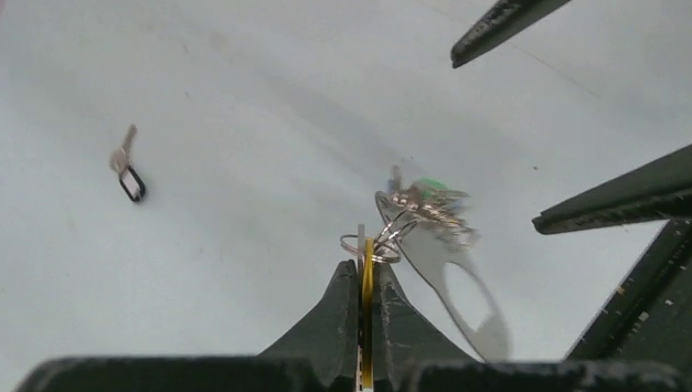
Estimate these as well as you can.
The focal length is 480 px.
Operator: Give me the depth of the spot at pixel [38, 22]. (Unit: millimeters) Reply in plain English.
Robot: Relative to the camera, the spot at pixel [38, 22] sits at a depth of 556 millimeters.
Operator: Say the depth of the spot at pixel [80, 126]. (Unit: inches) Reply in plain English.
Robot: Relative to the camera, the spot at pixel [80, 126] sits at a depth of 21.2 inches.
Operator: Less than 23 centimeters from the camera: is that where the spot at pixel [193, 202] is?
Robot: no
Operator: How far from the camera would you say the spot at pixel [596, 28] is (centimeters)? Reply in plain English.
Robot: Measured from the camera, the spot at pixel [596, 28] is 36.7 centimeters away.
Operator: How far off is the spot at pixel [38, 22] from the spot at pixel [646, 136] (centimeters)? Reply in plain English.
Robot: The spot at pixel [646, 136] and the spot at pixel [38, 22] are 62.9 centimeters apart.
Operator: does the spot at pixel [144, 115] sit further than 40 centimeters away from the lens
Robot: yes
